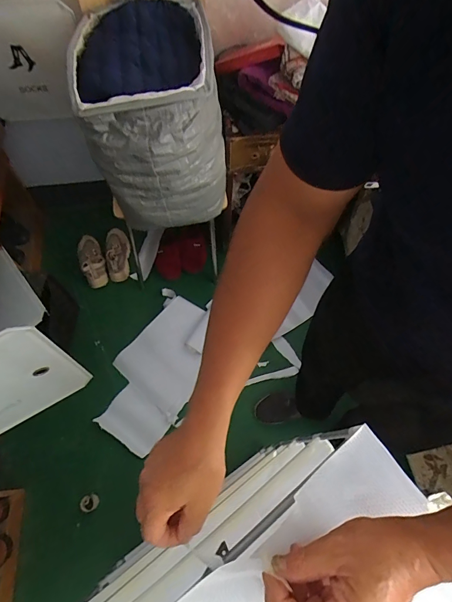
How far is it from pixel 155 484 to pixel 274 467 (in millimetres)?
421

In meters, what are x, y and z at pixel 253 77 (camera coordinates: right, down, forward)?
(0.082, -0.674, 1.027)

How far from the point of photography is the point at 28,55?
996 millimetres

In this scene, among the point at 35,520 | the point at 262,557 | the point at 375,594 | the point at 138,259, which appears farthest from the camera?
the point at 138,259

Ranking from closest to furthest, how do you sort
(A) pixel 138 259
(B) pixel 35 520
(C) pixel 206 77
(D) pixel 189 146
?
(C) pixel 206 77 → (D) pixel 189 146 → (B) pixel 35 520 → (A) pixel 138 259

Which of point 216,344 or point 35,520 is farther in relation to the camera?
point 35,520

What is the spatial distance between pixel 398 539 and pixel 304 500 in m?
0.101

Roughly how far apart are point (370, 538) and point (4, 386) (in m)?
0.621

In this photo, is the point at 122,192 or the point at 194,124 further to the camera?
the point at 122,192

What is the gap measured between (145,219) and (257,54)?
0.597 m

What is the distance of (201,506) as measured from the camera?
347 mm

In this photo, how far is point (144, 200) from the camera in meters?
1.016

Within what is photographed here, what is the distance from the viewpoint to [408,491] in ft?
1.271

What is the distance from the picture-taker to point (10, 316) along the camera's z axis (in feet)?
3.645

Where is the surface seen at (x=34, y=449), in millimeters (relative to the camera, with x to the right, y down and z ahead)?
(-706, 547, 1259)

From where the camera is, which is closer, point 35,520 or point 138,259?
point 35,520

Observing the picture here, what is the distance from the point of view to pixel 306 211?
1.100ft

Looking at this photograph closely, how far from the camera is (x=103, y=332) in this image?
1479 mm

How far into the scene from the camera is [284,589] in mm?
288

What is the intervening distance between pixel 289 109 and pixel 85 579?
165.4 centimetres

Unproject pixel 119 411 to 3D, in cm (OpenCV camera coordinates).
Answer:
(-39.3, 40.7, 126.3)

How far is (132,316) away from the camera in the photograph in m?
1.540

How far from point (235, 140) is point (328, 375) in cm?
77.5
